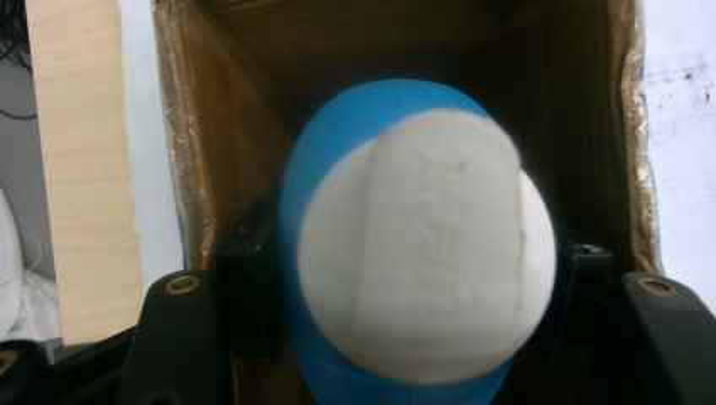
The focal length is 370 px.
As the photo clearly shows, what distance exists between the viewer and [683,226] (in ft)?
0.738

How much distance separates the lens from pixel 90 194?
27.7 cm

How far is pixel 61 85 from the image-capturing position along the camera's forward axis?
279mm

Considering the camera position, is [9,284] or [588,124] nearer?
[588,124]

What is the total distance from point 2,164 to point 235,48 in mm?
1303

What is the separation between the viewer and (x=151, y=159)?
10.28 inches

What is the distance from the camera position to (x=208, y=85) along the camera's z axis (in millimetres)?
77

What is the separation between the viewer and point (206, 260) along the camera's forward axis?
7.7 cm

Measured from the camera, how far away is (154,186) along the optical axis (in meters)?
0.261

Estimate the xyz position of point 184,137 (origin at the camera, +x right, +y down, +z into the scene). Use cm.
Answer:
(-4.1, -1.5, 8.6)

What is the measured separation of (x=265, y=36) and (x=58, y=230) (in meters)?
0.290

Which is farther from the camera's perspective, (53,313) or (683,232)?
(53,313)

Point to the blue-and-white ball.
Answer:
[417,245]

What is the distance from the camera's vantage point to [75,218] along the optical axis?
27.9 centimetres

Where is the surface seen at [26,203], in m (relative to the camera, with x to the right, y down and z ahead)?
(-0.902, 0.001, 0.987)

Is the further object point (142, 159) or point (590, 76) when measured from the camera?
point (142, 159)

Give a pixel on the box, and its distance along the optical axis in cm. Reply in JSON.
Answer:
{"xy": [220, 144], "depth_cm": 8.1}

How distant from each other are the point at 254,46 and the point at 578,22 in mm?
79

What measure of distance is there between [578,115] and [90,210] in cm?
32.1
